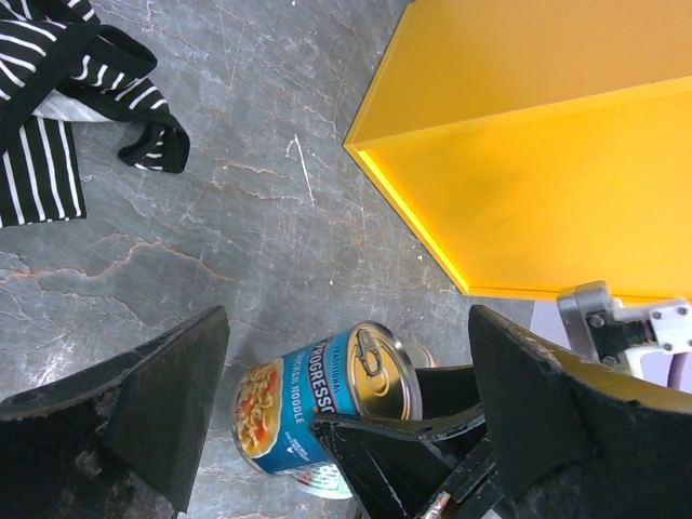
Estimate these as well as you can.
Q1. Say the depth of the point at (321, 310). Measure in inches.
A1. approximately 16.7 inches

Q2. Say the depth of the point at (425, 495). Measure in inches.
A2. approximately 8.3 inches

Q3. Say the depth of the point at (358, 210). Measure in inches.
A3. approximately 18.4 inches

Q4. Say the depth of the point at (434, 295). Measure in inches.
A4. approximately 23.6 inches

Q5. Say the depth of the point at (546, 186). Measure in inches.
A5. approximately 15.8 inches

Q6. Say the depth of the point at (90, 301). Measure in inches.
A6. approximately 10.4 inches

